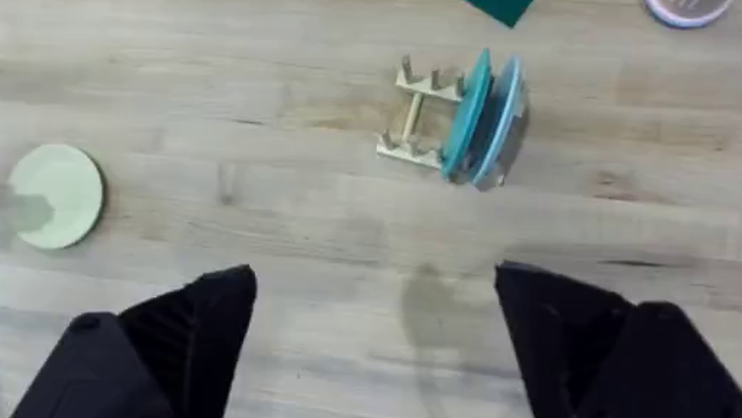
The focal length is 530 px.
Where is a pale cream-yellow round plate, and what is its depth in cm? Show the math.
Pixel: (54, 180)
Edges: (53, 144), (59, 247)
Span in the image = sqrt((59 - 53)^2 + (247 - 144)^2) = 103 px
True span: about 11.5 cm
Distance from the camera = focal length * true span / span in the image = 530 * 11.5 / 103 = 59.2 cm
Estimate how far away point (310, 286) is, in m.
0.537
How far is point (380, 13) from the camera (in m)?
0.548
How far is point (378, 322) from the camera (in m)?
0.525
